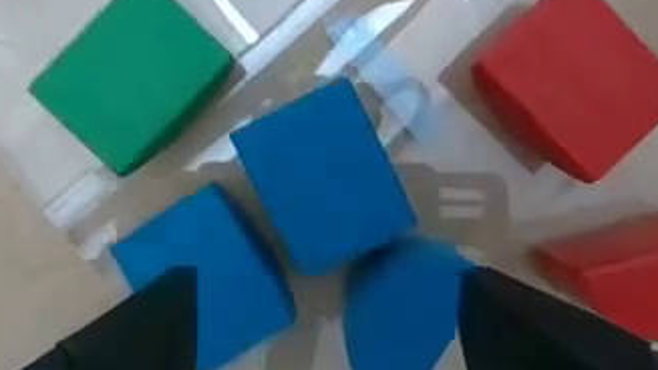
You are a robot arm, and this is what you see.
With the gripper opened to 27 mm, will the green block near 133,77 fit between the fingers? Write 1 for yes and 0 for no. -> 0
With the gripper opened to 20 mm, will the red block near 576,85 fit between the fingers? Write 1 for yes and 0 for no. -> 0
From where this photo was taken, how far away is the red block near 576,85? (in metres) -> roughly 0.15 m
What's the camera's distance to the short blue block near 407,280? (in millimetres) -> roughly 141 mm
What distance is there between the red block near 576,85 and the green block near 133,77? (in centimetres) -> roughly 10 cm
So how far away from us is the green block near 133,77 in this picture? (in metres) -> roughly 0.15 m
